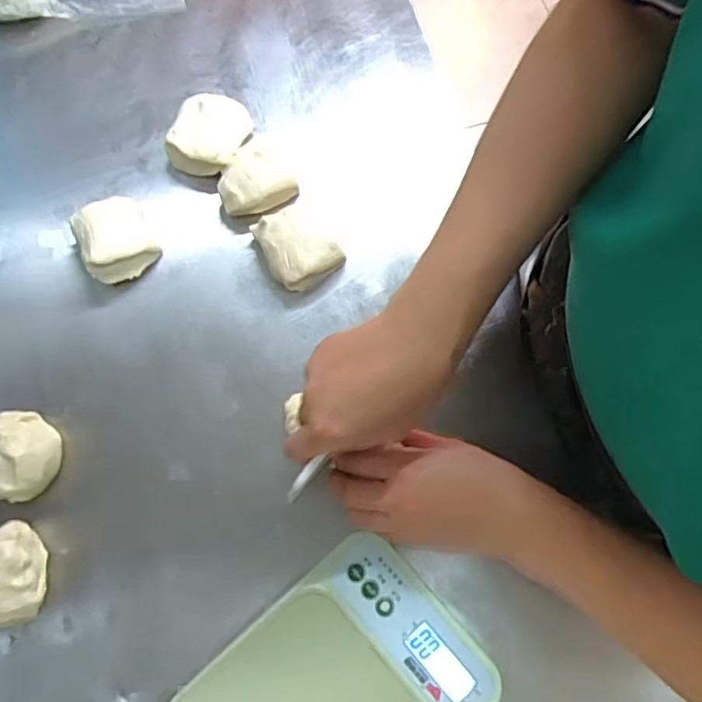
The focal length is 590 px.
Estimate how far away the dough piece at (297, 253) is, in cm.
48.5
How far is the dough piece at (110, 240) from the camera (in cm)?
48.5
